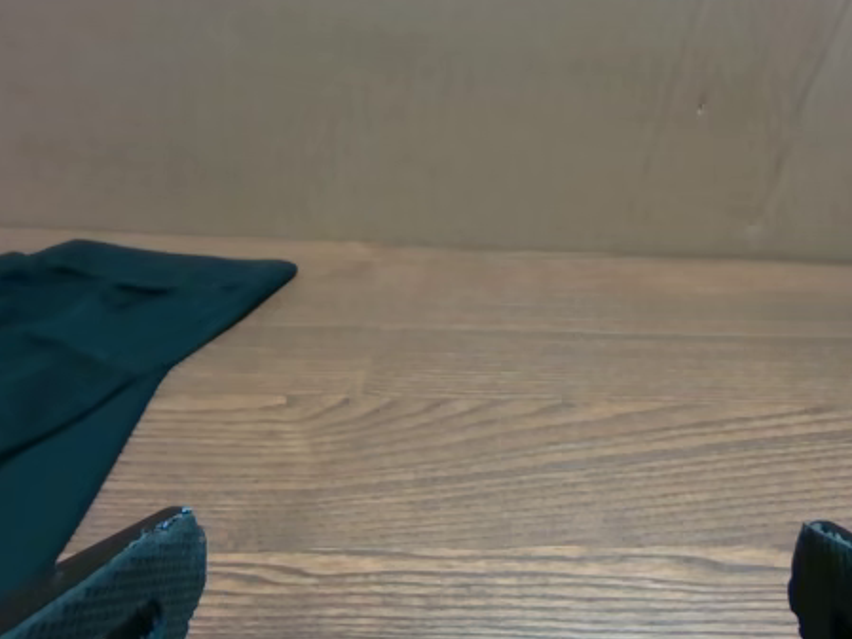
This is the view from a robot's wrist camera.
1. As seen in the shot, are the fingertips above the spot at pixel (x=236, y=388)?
no
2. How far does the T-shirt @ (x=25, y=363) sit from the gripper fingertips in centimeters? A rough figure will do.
40 cm
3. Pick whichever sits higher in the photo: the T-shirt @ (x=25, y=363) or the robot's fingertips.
the T-shirt @ (x=25, y=363)
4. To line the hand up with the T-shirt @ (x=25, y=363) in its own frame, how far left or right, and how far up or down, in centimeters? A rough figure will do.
29 cm left, then 11 cm down
